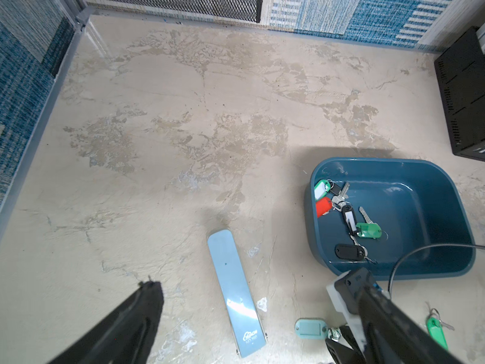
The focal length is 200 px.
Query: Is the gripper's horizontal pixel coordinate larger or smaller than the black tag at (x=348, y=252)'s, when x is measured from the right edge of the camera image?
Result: larger
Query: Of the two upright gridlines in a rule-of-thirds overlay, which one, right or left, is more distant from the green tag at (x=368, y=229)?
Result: left
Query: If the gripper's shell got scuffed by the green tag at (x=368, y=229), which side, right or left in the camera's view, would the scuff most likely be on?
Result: right
